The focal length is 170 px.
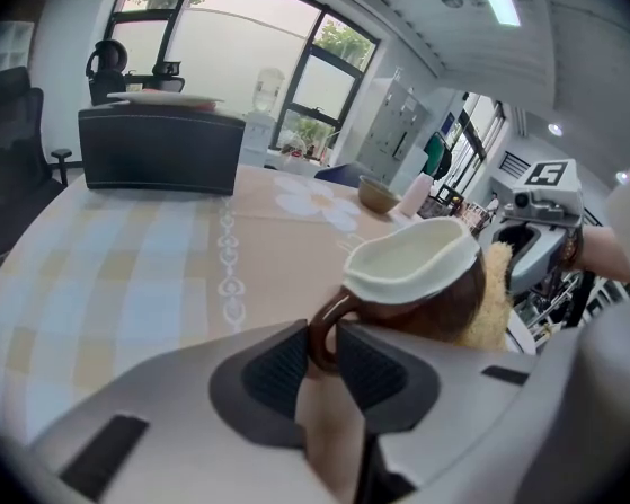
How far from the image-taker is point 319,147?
2.308 metres

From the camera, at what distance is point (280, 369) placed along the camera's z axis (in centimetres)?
7.3

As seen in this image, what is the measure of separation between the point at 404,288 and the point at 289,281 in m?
0.091

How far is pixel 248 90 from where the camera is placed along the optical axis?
5.005 feet

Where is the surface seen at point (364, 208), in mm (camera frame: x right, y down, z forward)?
(108, -96, 353)

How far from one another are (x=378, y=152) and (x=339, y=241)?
2.297 metres

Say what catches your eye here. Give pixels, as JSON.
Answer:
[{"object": "scrubber", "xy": [495, 299]}]

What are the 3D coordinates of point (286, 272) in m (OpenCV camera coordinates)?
(-0.025, 0.018, 0.152)

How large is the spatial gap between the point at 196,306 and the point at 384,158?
254.7 centimetres

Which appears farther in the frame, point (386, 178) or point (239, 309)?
point (386, 178)

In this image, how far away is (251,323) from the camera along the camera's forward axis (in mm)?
108

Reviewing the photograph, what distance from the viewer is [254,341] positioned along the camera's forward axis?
0.074 m

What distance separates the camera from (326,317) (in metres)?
0.104

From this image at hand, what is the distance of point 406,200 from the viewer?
427 millimetres

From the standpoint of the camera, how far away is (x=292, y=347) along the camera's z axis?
8.6 centimetres

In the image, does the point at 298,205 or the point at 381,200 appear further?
the point at 381,200

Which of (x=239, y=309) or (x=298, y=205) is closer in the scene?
(x=239, y=309)

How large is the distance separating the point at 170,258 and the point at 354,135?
8.035 ft
